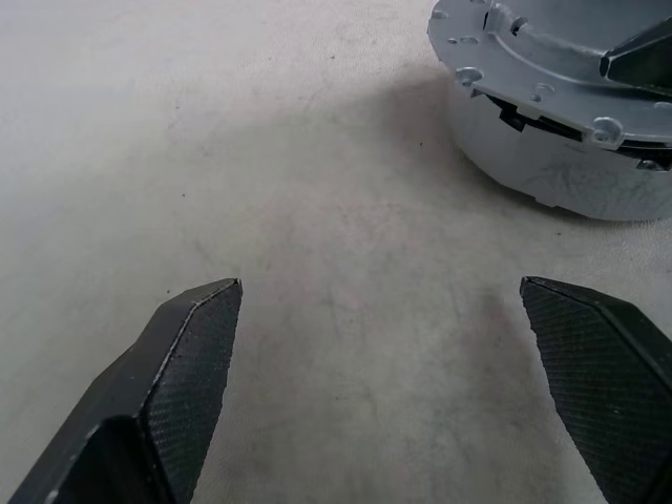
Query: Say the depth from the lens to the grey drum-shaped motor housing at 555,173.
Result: Around 0.111 m.
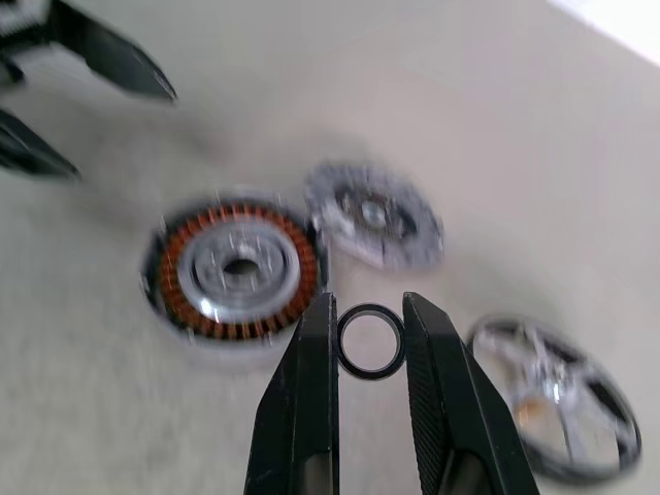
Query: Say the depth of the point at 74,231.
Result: Around 0.207 m.
